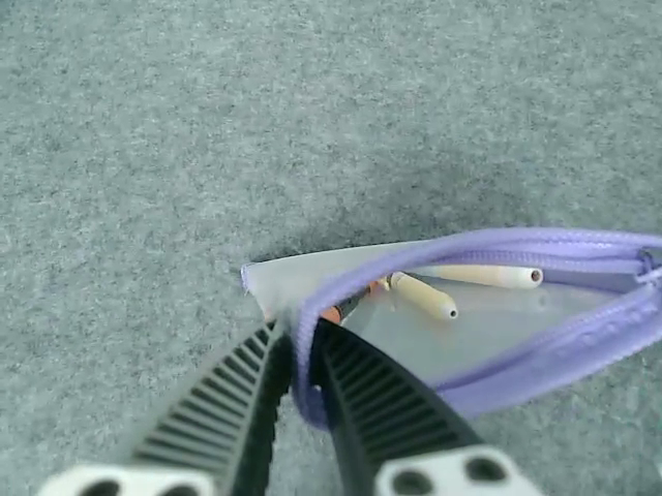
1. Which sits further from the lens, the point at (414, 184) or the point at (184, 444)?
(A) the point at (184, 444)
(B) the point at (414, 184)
(B)
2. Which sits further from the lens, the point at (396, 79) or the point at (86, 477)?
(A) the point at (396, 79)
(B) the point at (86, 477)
(A)
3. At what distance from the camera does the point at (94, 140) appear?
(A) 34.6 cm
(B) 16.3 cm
(A)
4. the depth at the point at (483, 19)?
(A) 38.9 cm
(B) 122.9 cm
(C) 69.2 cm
(A)
